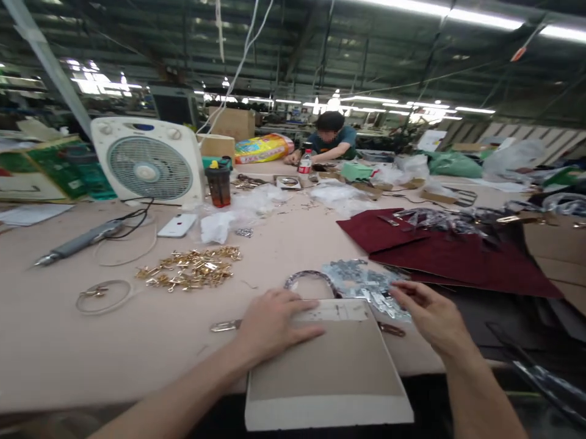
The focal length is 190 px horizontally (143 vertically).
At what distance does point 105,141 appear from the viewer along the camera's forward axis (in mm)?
539

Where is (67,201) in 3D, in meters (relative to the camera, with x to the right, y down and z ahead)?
(-0.839, -0.087, 0.645)

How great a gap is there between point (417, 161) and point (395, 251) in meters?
1.242

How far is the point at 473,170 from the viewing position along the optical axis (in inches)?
65.55

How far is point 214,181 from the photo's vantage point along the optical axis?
65.7 centimetres

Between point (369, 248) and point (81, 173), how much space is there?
107.4 cm

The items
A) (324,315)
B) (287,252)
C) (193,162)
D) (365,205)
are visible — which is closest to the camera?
(324,315)

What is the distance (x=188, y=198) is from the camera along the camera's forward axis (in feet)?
2.204

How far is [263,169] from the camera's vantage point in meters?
1.312

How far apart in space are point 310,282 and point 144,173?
0.658 m

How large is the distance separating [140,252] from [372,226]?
70.8 cm

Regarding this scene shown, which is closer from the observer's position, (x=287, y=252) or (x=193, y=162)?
(x=287, y=252)

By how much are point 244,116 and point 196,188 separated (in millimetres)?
1667

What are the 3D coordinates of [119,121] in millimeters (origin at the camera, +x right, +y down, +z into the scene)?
(-503, -380, 513)

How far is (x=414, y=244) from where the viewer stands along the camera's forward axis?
1.901 feet

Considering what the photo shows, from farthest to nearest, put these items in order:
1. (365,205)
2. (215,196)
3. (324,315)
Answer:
(365,205)
(215,196)
(324,315)

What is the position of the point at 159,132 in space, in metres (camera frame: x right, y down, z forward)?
(-0.393, -0.343, 0.530)

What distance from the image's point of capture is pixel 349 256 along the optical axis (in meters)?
0.565

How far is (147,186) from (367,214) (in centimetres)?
82.0

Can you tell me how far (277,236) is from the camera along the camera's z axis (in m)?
0.603

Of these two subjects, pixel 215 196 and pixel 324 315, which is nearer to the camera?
pixel 324 315

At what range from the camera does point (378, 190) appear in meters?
1.050

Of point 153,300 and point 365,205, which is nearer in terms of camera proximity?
point 153,300
